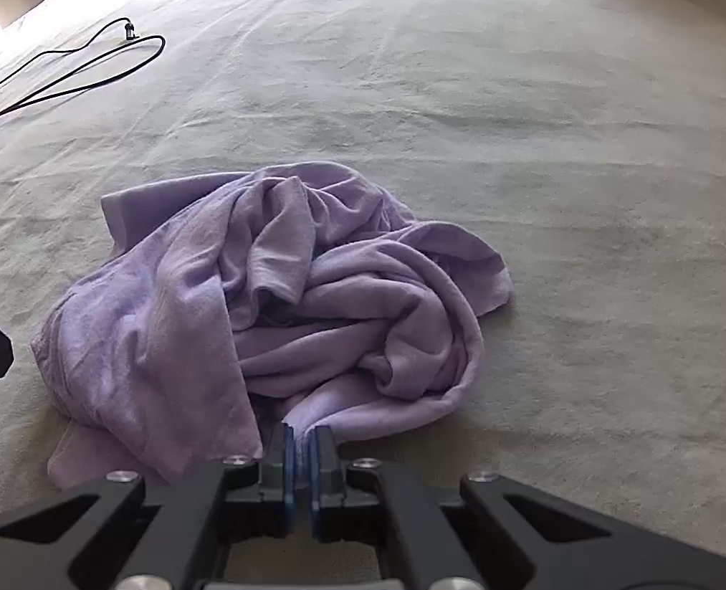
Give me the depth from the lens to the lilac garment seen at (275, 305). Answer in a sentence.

In camera coordinates, the lilac garment seen at (275, 305) has a depth of 8.1 inches.

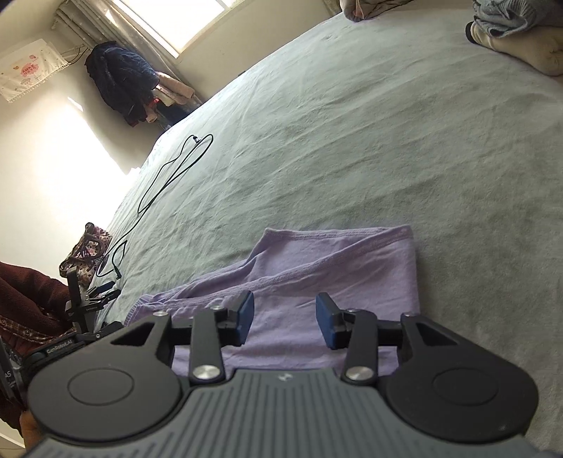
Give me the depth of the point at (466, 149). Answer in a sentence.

In camera coordinates, the point at (466, 149) has a depth of 7.0 inches.

